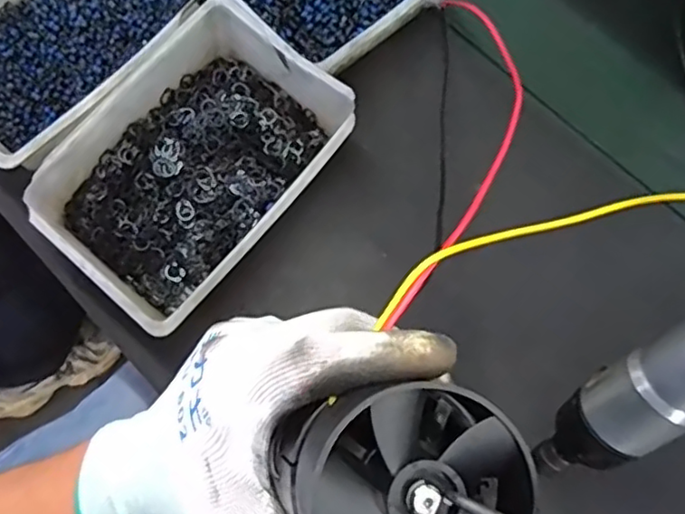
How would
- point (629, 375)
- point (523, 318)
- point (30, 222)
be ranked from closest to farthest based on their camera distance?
point (629, 375) → point (30, 222) → point (523, 318)

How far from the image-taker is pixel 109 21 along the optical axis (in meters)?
0.474

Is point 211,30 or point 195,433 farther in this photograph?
point 211,30

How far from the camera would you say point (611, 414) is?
12.95 inches

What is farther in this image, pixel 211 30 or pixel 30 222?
pixel 211 30

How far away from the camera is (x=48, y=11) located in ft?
1.549

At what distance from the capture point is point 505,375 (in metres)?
0.421

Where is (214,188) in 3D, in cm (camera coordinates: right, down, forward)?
(-9.3, -4.8, 43.7)

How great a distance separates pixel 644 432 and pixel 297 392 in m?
0.196

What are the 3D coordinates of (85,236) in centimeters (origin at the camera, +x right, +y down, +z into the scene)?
(-18.1, -1.4, 42.1)

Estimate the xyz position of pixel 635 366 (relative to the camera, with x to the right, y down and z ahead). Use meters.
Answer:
(0.134, 0.051, 0.318)

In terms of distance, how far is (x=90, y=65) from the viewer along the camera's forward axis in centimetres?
46.4

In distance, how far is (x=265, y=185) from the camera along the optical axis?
17.35 inches

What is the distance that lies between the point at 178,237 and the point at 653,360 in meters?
0.287

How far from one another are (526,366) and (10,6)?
0.457m

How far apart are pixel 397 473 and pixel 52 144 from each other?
0.330 meters

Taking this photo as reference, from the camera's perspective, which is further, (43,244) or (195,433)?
(43,244)

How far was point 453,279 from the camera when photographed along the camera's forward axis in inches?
16.86

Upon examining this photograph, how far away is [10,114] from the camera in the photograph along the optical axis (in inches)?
17.23

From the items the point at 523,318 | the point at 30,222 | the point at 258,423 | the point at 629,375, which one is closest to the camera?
the point at 258,423

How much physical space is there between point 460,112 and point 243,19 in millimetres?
169

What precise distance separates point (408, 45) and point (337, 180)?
0.119 m

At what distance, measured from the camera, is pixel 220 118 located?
44.8cm
